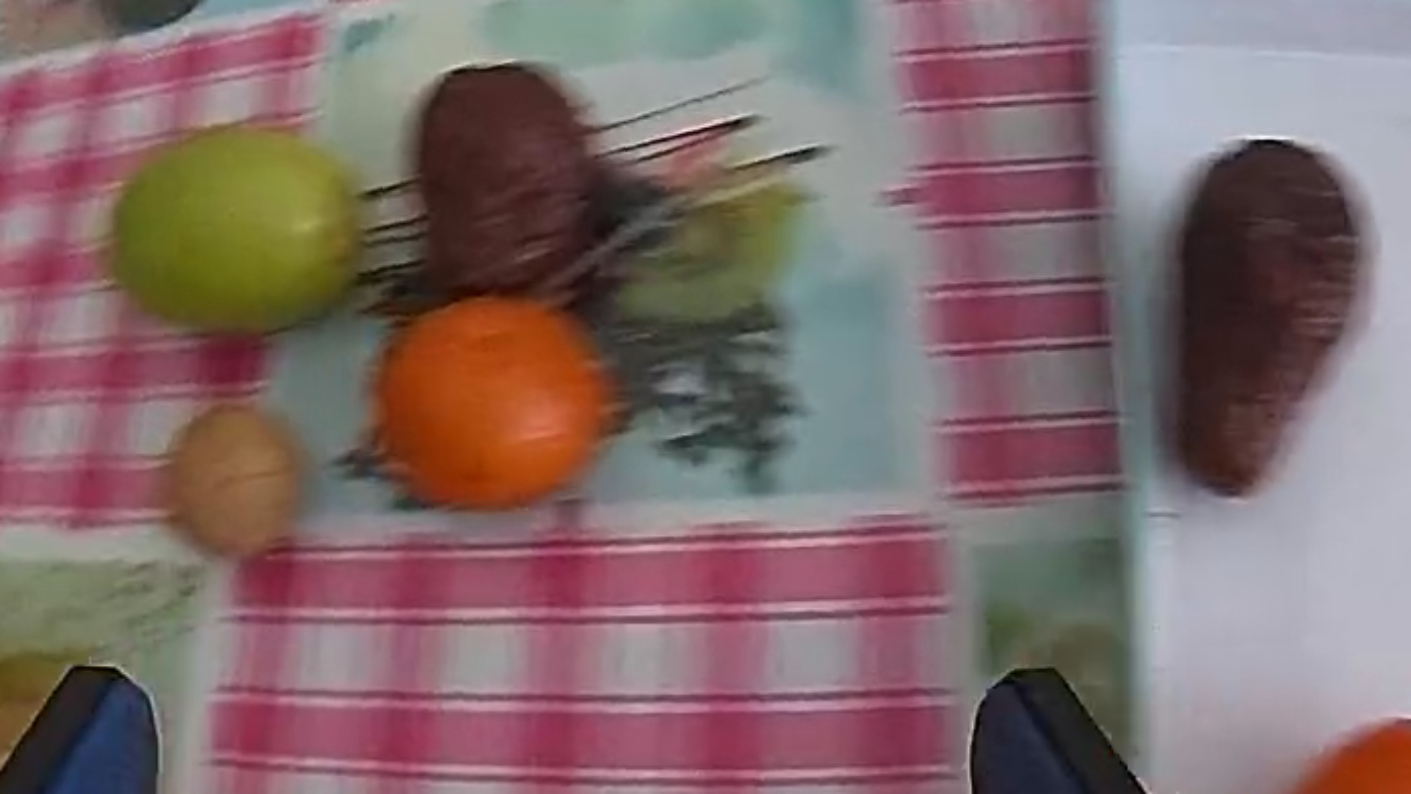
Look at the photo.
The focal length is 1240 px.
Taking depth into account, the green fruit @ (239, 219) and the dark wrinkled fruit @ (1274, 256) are 17.0 centimetres apart.
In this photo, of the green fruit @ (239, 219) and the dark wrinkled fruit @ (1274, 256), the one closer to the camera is the dark wrinkled fruit.
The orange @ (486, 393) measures 3.7 centimetres across.
